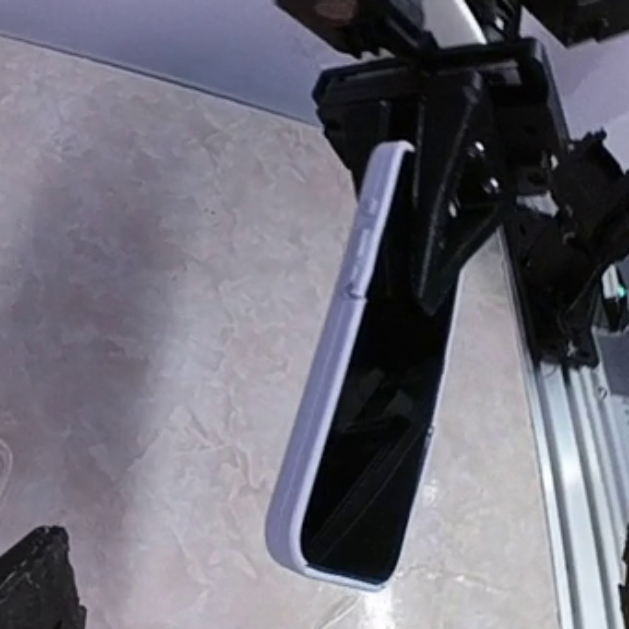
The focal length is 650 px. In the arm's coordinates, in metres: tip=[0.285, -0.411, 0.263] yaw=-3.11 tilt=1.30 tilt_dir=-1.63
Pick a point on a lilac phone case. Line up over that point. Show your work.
Lilac phone case: pixel (325, 390)
Going straight down, the gripper lands: below the picture
Gap right in the picture: about 0.011 m
Gap up in the picture: about 0.071 m
Picture right, in the arm's axes = (cos(yaw), sin(yaw)) = (cos(-3.11), sin(-3.11)) = (-1.000, -0.032)
Picture up, in the arm's axes = (-sin(yaw), cos(yaw)) = (0.032, -1.000)
Move = gap right * picture right + gap up * picture up = 0.011 * (-1.000, -0.032) + 0.071 * (0.032, -1.000) = (-0.009, -0.071) m
New position = tip + move = (0.285, -0.411) + (-0.009, -0.071) = (0.276, -0.482) m
Distance to move = sqrt((-0.009)^2 + (-0.071)^2) = 0.072 m
Lined up to begin with (within 0.02 m)? 0.072 >= 0.02, so no
